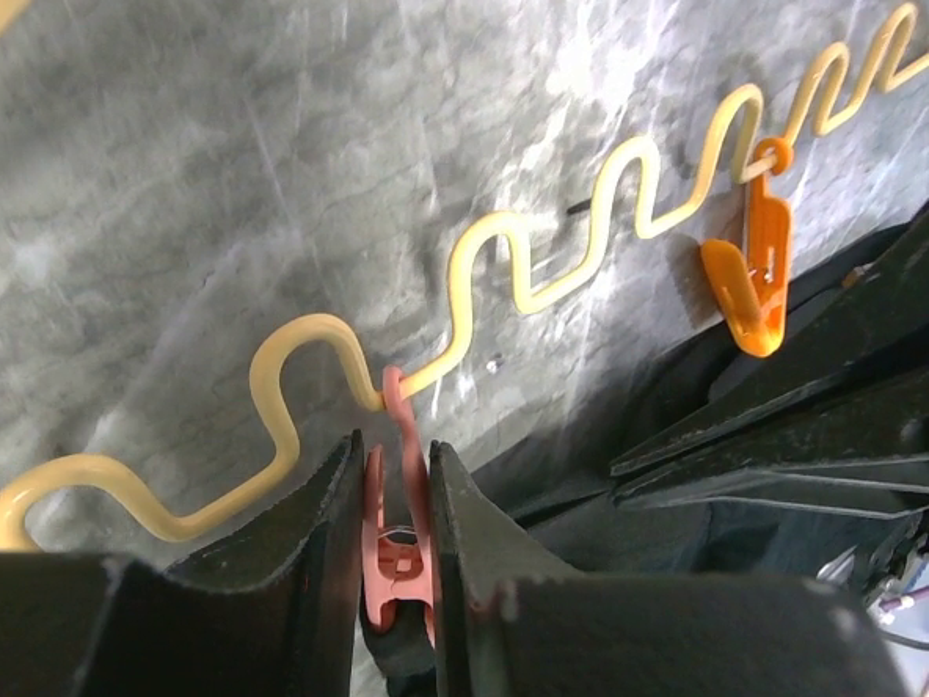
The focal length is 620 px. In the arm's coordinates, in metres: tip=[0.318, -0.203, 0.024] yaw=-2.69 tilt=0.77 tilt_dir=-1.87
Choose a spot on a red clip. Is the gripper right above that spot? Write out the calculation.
Red clip: pixel (397, 569)
Going straight down, the gripper lands at: (400, 453)
Gap right in the image ~ -0.004 m
Gap up in the image ~ -0.028 m
Image right, in the arm's axes = (cos(yaw), sin(yaw)) = (cos(-2.69), sin(-2.69)) = (-0.900, -0.436)
Image up, in the arm's axes = (-sin(yaw), cos(yaw)) = (0.436, -0.900)
Move = gap right * image right + gap up * image up = -0.004 * (-0.900, -0.436) + (-0.028) * (0.436, -0.900) = (-0.009, 0.027) m
Target = tip + move = (0.318, -0.203) + (-0.009, 0.027) = (0.309, -0.176) m
Distance to move = sqrt((-0.009)**2 + 0.027**2) = 0.028 m
Lined up (within 0.02 m)? 0.028 >= 0.02, so no
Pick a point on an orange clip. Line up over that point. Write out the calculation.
Orange clip: pixel (749, 283)
Going straight down, the gripper lands at: (400, 453)
Gap right in the image ~ 0.137 m
Gap up in the image ~ 0.029 m
Image right, in the arm's axes = (cos(yaw), sin(yaw)) = (cos(-2.69), sin(-2.69)) = (-0.900, -0.436)
Image up, in the arm's axes = (-sin(yaw), cos(yaw)) = (0.436, -0.900)
Move = gap right * image right + gap up * image up = 0.137 * (-0.900, -0.436) + 0.029 * (0.436, -0.900) = (-0.111, -0.086) m
Target = tip + move = (0.318, -0.203) + (-0.111, -0.086) = (0.207, -0.289) m
Distance to move = sqrt((-0.111)**2 + (-0.086)**2) = 0.140 m
Lined up already (within 0.02 m)? 0.140 >= 0.02, so no
